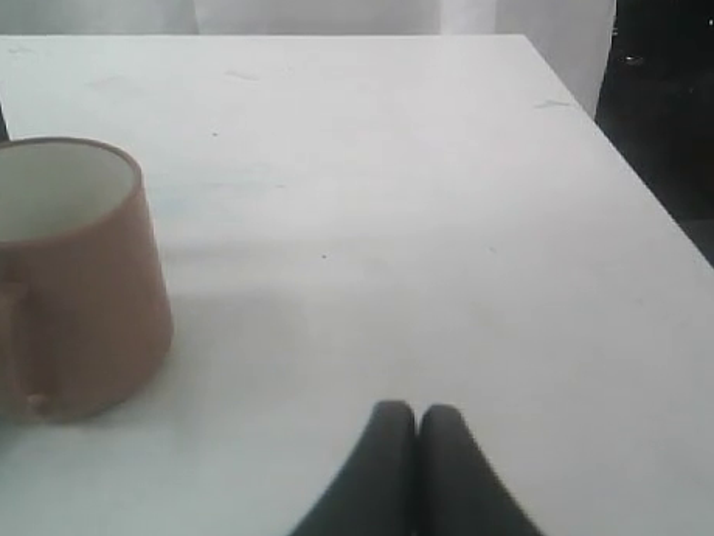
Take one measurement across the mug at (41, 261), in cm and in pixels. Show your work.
True size: about 12.2 cm
Opposite edges: (16, 141), (75, 419)
Size in the image = sqrt((75 - 16)^2 + (419 - 141)^2) = 284 px
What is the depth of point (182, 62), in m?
0.670
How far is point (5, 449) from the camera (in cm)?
31.8
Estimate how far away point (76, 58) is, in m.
0.667
